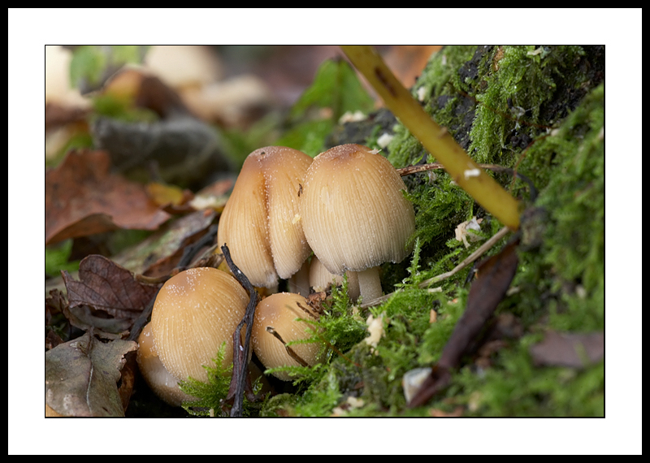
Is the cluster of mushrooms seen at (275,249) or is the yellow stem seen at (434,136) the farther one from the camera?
the cluster of mushrooms
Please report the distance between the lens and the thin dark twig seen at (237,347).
17.4 centimetres
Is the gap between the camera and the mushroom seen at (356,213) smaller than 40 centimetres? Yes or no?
yes
